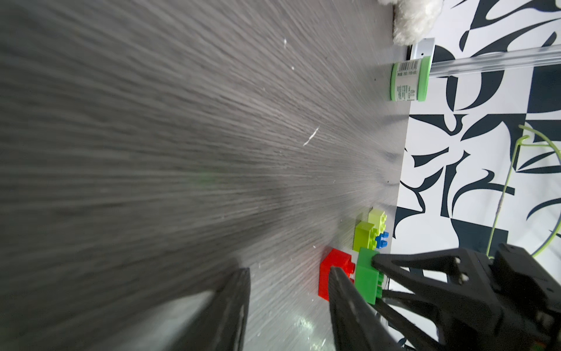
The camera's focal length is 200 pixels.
side-to-side offset of the lego near (x=369, y=277) from fingertips
Report lengths in inches. Answer in JSON. Use signs: + is right.
Answer:
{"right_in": 2.9}
Work out how far the lego near (x=369, y=277) is from the camera's viewpoint. Report lengths in inches. Answer in JSON.
Answer:
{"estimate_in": 6.8}
